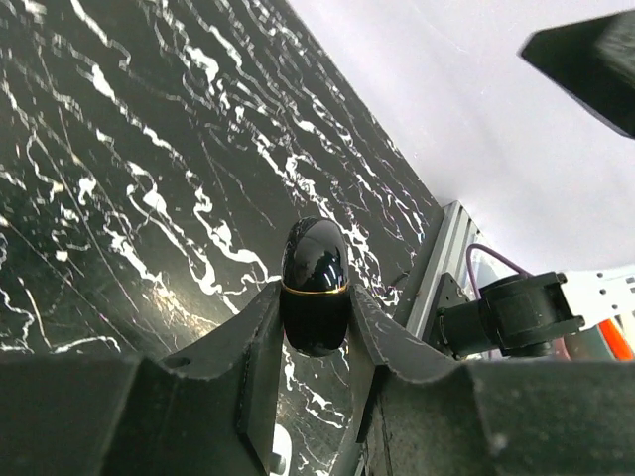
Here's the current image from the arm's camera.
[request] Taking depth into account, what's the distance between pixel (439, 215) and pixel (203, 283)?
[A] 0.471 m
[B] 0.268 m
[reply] A
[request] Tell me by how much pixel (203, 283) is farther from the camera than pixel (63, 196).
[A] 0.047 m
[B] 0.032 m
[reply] A
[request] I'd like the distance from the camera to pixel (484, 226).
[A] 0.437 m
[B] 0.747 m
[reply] B
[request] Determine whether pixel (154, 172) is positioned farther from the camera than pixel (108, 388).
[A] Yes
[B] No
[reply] A
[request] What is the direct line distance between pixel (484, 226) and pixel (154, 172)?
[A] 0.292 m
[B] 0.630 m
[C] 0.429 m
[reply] B
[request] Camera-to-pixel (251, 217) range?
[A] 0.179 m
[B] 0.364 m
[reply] B
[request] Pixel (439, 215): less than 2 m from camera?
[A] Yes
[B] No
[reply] A
